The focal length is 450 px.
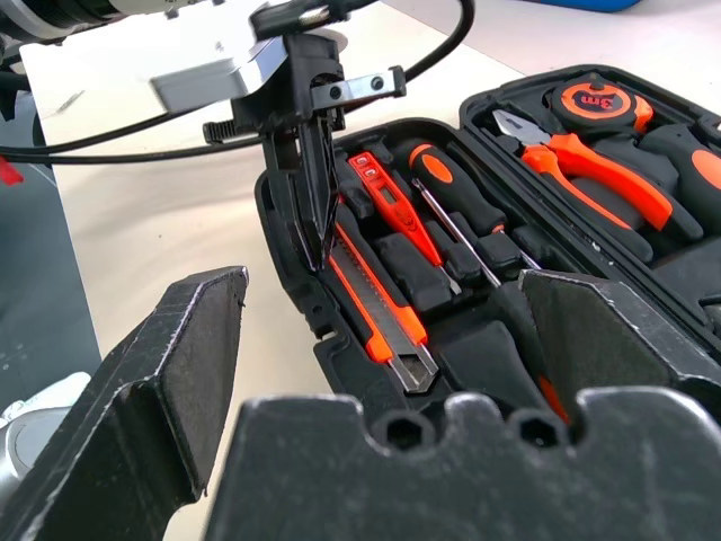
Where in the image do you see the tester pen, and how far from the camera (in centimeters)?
[389,205], 26.4 centimeters

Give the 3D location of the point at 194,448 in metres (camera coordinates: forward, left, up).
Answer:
(0.067, 0.024, -0.027)

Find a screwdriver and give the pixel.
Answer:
(450, 186)

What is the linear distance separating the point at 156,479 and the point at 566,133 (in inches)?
12.22

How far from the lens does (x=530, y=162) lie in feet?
0.897

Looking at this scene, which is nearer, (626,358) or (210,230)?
(626,358)

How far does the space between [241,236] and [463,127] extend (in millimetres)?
166

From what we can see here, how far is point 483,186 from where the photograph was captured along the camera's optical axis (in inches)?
10.44

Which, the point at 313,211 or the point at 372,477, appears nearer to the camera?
the point at 372,477

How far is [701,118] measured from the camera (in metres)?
0.281

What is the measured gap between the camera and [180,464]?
0.213 feet

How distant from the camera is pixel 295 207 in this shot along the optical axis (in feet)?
0.713

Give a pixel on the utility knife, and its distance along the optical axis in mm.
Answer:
(382, 302), 216 mm

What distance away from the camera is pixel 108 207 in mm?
318

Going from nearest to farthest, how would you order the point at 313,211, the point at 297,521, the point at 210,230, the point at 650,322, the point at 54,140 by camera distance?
the point at 297,521
the point at 650,322
the point at 313,211
the point at 210,230
the point at 54,140

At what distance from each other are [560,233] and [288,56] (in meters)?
0.155

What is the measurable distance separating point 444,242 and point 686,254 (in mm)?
116

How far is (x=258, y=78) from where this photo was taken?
0.151 m

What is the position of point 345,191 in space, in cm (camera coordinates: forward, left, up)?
(27.6, 0.6, 4.8)

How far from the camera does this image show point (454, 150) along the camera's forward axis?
290 millimetres
